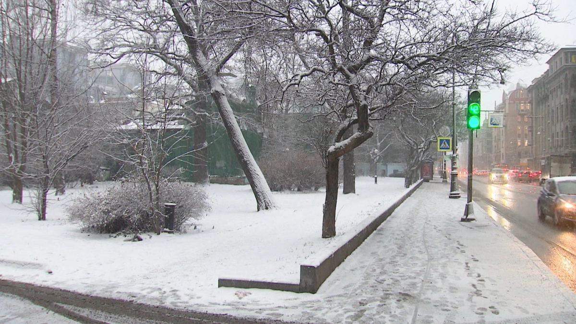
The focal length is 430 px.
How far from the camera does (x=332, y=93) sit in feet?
37.3

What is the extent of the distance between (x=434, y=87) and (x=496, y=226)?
17.4 ft

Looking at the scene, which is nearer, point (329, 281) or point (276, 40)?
point (329, 281)

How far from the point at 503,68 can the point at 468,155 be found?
5.61 m

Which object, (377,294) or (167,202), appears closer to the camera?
(377,294)

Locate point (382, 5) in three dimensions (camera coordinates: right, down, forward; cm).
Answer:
(194, -320, 887)

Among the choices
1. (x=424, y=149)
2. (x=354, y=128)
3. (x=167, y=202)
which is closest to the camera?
(x=167, y=202)

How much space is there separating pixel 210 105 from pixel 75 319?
2887 cm

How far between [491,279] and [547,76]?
7519 centimetres

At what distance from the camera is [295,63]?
1136 cm

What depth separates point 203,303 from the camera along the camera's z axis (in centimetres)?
588

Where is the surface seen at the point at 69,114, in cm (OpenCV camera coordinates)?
(-888, -195, 1759)

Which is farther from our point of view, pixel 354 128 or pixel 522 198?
pixel 354 128

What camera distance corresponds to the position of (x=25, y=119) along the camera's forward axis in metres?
15.9

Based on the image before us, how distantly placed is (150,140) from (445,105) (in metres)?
25.7

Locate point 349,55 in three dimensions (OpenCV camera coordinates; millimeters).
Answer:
(1363, -2345, 9570)

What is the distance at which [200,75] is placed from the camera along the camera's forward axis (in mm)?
17250

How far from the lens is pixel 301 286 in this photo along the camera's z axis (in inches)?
245

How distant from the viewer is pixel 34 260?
8.16 meters

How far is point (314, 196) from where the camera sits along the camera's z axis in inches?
939

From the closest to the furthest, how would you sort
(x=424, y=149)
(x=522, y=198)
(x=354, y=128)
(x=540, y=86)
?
(x=522, y=198)
(x=354, y=128)
(x=424, y=149)
(x=540, y=86)

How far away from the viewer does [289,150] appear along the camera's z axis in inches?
1265

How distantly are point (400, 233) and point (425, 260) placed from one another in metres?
3.49
